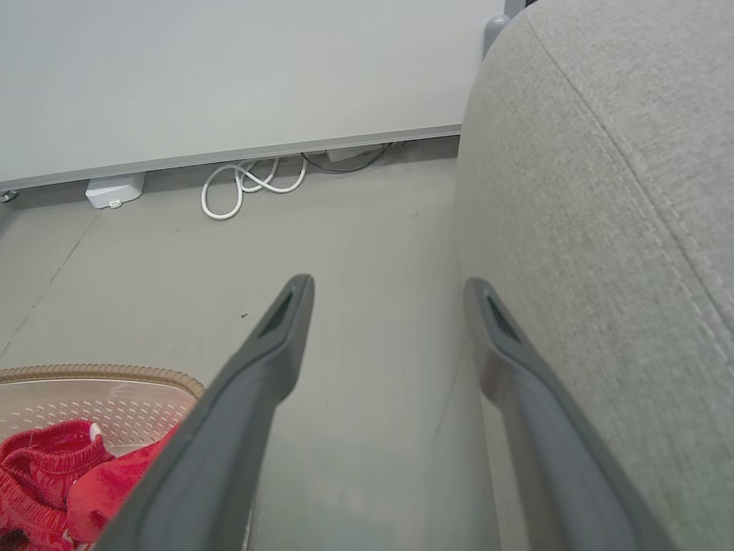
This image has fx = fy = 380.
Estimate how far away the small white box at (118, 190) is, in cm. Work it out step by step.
Real span ≈ 10.1 cm
Edges: (85, 195), (142, 188)
Span in the image = √((142 − 85)² + (195 − 188)²) = 57 px
Distance from the camera = focal length × real span / span in the image = 380 × 10.1 / 57 = 67.3 cm
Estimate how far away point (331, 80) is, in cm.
57.4
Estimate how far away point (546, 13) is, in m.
0.256
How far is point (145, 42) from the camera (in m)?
0.515
